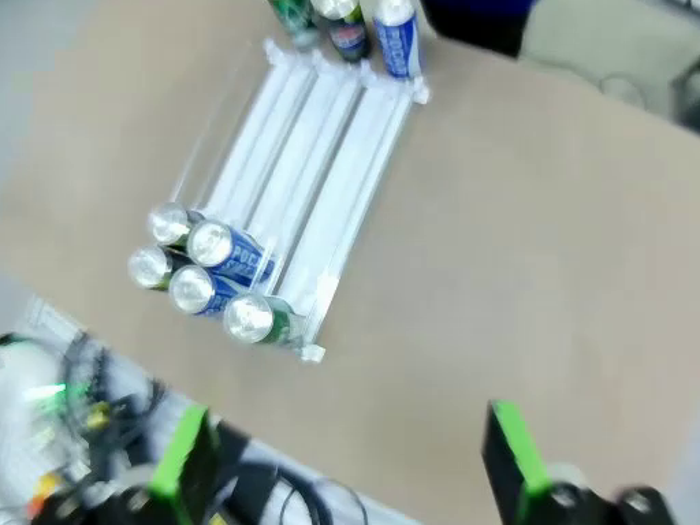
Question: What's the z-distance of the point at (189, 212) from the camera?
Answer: About 0.553 m from the camera.

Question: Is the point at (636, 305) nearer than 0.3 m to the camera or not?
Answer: Nope

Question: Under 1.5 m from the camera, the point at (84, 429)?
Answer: Yep

